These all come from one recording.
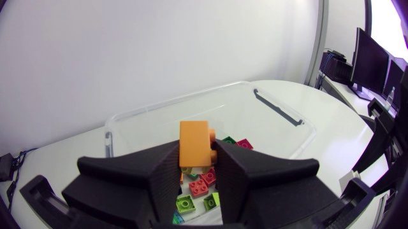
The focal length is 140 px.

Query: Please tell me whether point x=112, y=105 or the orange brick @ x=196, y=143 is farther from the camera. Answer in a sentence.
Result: Comparing point x=112, y=105 with the orange brick @ x=196, y=143, the object at greater depth is point x=112, y=105.
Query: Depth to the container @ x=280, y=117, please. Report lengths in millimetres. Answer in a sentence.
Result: The distance from the camera to the container @ x=280, y=117 is 233 millimeters.
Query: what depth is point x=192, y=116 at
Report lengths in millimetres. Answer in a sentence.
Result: The camera is separated from point x=192, y=116 by 264 millimeters.
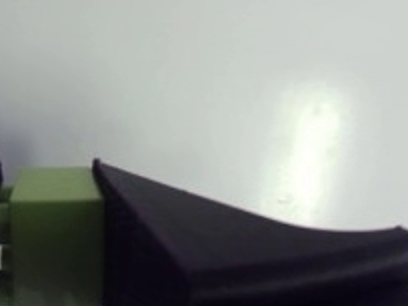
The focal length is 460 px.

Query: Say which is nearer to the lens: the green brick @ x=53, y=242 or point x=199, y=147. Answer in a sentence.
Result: Between point x=199, y=147 and the green brick @ x=53, y=242, the nearer to the camera turns out to be the green brick @ x=53, y=242.
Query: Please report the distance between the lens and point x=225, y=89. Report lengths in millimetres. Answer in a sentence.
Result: Point x=225, y=89 has a depth from the camera of 154 millimeters.
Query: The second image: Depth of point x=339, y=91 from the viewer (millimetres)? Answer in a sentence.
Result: Seen from the camera, point x=339, y=91 lies at a depth of 168 millimeters.
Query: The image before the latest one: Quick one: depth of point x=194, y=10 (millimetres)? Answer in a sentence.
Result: Along the camera's viewing axis, point x=194, y=10 is 410 millimeters out.
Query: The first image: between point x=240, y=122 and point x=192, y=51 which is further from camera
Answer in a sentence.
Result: Of point x=240, y=122 and point x=192, y=51, the more remote from the camera is point x=192, y=51.
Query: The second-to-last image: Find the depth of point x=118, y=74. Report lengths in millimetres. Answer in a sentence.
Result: By my estimate, point x=118, y=74 is 393 millimeters from the camera.
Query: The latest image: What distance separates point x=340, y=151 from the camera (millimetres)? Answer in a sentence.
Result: Point x=340, y=151 sits 171 millimeters from the camera.
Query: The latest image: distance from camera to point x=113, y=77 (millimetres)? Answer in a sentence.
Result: The distance from the camera to point x=113, y=77 comes out to 142 millimeters.
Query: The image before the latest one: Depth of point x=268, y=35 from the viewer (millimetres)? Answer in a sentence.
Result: Point x=268, y=35 appears at a camera distance of 647 millimeters.
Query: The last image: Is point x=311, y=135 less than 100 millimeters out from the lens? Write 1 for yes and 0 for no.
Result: 0
